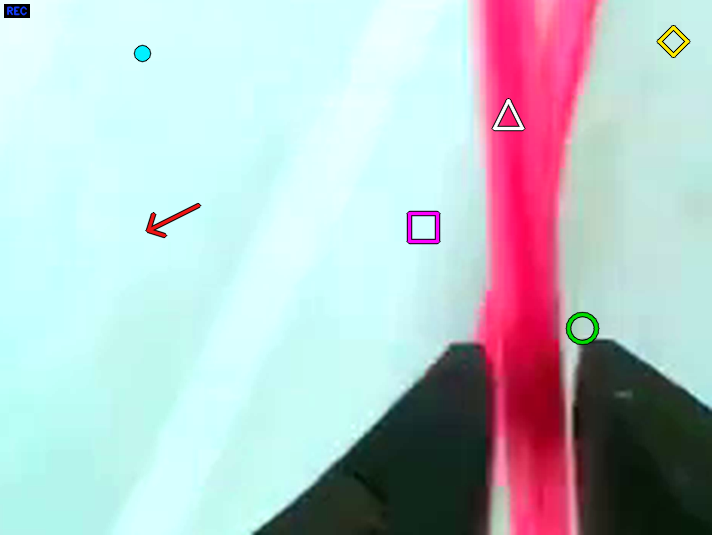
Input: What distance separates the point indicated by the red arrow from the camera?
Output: It's 6.9 in away.
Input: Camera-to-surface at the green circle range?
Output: About 6.5 in from the camera.
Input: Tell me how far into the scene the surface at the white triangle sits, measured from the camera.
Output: 6.5 in from the camera.
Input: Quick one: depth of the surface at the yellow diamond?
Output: Roughly 6.3 in.
